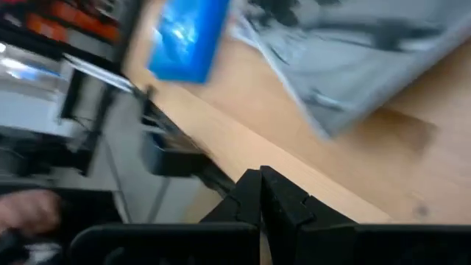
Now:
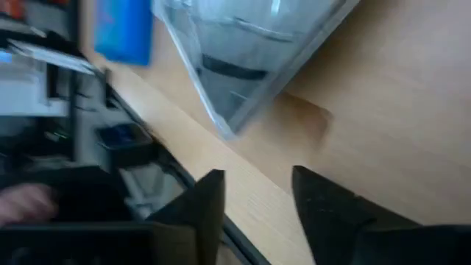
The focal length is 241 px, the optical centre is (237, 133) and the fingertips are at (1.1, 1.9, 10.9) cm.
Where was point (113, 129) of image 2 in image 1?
[164, 136]
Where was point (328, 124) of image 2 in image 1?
[431, 136]
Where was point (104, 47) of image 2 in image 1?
[163, 64]
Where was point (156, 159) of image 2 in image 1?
[199, 172]
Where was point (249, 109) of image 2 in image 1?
[352, 113]
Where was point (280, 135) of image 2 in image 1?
[368, 147]
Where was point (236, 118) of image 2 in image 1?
[336, 121]
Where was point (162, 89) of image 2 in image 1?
[218, 104]
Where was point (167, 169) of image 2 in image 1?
[211, 184]
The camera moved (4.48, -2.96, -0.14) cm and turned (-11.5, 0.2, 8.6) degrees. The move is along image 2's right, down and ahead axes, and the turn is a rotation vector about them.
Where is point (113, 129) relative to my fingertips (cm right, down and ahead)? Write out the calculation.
Match in image 1: (164, 136)
Lens distortion: small
With the camera's turn undone = (164, 136) rotated by (11.5, -0.2, -8.6) degrees = (160, 98)
Parallax in x = 160 - 113 = 47 px
Pixels from centre = 160 - 237 = -77 px
Depth = (focal length * move right - pixels from centre * move ahead) / parallax = (241 * 4.48 - (-77) * (-0.14)) / 47 = (1079.68 - 10.78) / 47 = 1068.9 / 47 = 22.7 cm
Right of the camera = (x - centre x) * depth / focal length = (113 - 237) * 22.7 / 241 = -11.7 cm
Down from the camera = (y - centre y) * depth / focal length = (129 - 133) * 22.7 / 241 = -0.4 cm
Offset = (right, down, depth) - fingertips = (-11.7, -0.4, 22.7) - (1.1, 1.9, 10.9) = (-12.8, -2.3, 11.8) cm
Between the fingers? no
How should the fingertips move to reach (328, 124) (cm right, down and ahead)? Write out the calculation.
Match in image 1: (431, 136)
Lens distortion: small
With the camera's turn undone = (431, 136) rotated by (11.5, -0.2, -8.6) degrees = (430, 57)
Parallax in x = 430 - 328 = 102 px
Pixels from centre = 430 - 237 = 193 px
Depth = (focal length * move right - pixels from centre * move ahead) / parallax = (241 * 4.48 - 193 * (-0.14)) / 102 = (1079.68 - (-27.02)) / 102 = 1106.7 / 102 = 10.8 cm
Right of the camera = (x - centre x) * depth / focal length = (328 - 237) * 10.8 / 241 = 4.1 cm
Down from the camera = (y - centre y) * depth / focal length = (124 - 133) * 10.8 / 241 = -0.4 cm
Offset = (right, down, depth) - fingertips = (4.1, -0.4, 10.8) - (1.1, 1.9, 10.9) = (3.0, -2.3, -0.1) cm
Between the fingers? no
